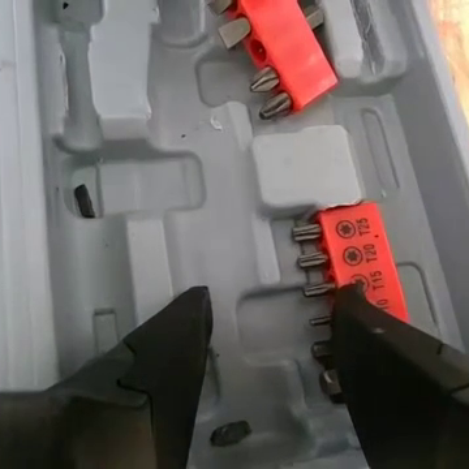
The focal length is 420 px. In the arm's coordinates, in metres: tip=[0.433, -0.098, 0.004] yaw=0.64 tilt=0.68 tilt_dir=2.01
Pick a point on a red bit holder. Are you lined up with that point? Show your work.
Red bit holder: at (353, 255)
Where the gripper would land if lowered straight down: (273, 312)
Gap right in the image ~ 0.018 m
Gap up in the image ~ 0.012 m
Image right, in the arm's axes = (cos(yaw), sin(yaw)) = (cos(0.64), sin(0.64)) = (0.802, 0.597)
Image up, in the arm's axes = (-sin(yaw), cos(yaw)) = (-0.597, 0.802)
Move = gap right * image right + gap up * image up = 0.018 * (0.802, 0.597) + 0.012 * (-0.597, 0.802) = (0.007, 0.020) m
New position = tip + move = (0.433, -0.098) + (0.007, 0.020) = (0.440, -0.078) m
Length of the move = sqrt(0.007**2 + 0.020**2) = 0.021 m
Lined up (within 0.02 m)? 0.021 >= 0.02, so no
